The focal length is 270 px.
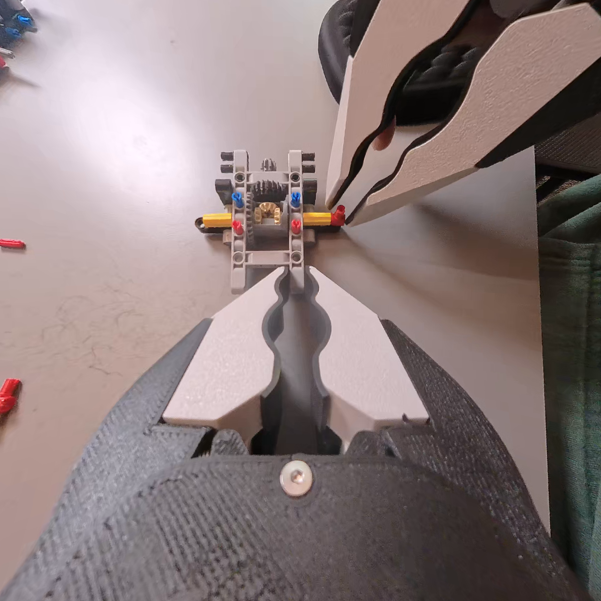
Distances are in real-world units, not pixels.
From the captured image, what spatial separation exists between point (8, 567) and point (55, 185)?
0.208 metres

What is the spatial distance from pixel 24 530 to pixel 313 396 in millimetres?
146

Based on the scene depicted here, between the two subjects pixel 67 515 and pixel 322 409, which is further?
pixel 322 409

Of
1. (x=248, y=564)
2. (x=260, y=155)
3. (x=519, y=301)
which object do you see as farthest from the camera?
(x=260, y=155)

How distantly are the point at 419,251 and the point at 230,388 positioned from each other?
0.140m

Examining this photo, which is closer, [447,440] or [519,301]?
[447,440]

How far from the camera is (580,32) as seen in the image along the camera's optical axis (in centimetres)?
7.3

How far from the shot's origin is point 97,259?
16.4 cm

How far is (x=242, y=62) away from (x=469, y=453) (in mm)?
284

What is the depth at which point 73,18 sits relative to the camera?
228mm

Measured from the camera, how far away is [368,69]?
9.9 cm

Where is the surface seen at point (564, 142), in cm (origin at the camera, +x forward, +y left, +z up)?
(26.0, -25.6, 15.4)

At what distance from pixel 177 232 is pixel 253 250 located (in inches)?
2.07

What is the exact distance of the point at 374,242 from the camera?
166 millimetres

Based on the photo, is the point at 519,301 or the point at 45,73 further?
the point at 45,73

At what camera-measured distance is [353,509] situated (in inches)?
1.86

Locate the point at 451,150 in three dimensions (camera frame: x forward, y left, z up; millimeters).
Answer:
(102, -58, 58)

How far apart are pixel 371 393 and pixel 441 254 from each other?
4.95 inches

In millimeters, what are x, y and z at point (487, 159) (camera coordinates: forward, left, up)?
(98, -69, 52)

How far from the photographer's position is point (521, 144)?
92 mm

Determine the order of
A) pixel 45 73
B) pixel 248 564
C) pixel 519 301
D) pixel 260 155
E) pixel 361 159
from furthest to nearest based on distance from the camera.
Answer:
1. pixel 45 73
2. pixel 260 155
3. pixel 519 301
4. pixel 361 159
5. pixel 248 564

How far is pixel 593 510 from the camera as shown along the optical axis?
0.134 m

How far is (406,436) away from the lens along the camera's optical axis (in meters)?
0.062
